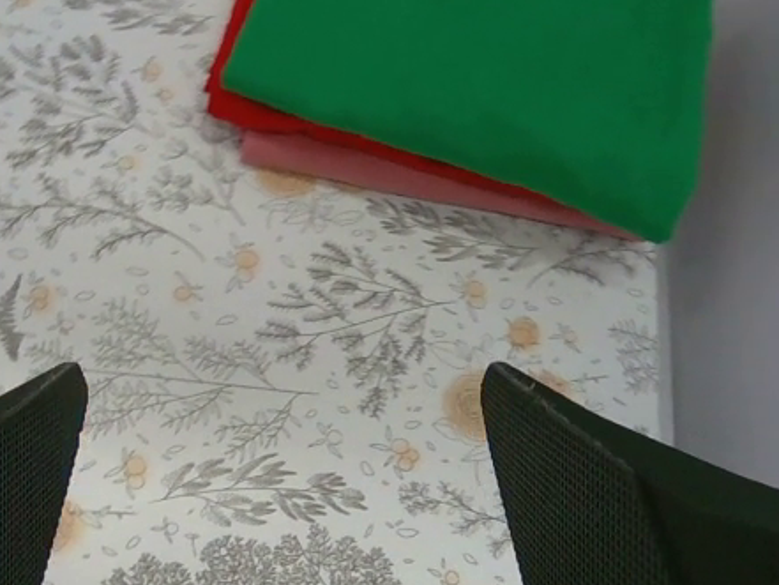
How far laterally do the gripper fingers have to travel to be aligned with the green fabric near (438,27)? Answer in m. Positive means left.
-0.084

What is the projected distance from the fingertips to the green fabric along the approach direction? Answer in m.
0.279

